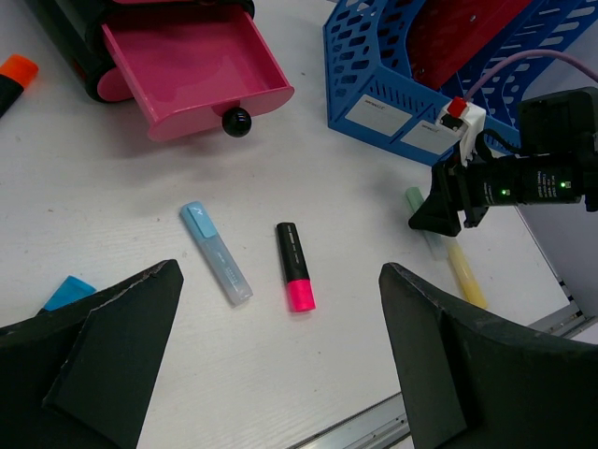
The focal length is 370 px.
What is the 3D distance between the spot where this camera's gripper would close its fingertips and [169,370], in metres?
0.23

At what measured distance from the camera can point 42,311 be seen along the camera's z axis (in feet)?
0.95

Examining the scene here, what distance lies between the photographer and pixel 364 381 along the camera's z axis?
15.83 inches

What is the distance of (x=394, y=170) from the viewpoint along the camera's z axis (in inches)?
23.20

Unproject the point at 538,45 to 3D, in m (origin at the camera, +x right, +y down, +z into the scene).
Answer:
(0.405, -0.300, 0.596)

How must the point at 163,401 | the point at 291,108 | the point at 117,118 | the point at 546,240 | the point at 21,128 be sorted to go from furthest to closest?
the point at 546,240 > the point at 291,108 > the point at 117,118 > the point at 21,128 > the point at 163,401

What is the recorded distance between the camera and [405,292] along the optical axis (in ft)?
0.38

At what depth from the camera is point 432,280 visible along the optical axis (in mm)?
519

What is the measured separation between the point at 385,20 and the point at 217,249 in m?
0.41

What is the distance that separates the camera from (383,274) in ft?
0.48

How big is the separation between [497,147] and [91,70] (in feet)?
1.90

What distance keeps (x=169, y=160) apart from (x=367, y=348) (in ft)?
1.02

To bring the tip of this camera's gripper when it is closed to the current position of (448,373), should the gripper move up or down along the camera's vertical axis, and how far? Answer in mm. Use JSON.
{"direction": "down", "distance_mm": 17}

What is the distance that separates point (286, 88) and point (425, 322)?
0.35 m

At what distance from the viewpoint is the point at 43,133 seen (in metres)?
0.36

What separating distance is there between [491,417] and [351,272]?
39.4 cm

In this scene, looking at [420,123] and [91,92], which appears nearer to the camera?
[91,92]

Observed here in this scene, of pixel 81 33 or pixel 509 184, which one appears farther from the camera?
pixel 509 184

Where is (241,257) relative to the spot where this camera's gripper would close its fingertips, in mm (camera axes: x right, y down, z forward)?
(-50, 16, 251)

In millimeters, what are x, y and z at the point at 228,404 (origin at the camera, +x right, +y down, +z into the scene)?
(-58, 160, 331)

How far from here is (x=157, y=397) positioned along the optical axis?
30.8 centimetres

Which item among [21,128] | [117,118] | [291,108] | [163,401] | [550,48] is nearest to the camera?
[163,401]

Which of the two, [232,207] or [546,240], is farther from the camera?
[546,240]

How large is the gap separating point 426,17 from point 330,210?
1.046ft

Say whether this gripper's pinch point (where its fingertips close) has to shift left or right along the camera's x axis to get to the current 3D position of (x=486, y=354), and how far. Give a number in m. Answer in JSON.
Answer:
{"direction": "right", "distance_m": 0.042}

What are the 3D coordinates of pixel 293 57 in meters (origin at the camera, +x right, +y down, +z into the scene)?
(0.003, -0.279, 0.599)

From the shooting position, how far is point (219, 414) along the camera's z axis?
323 millimetres
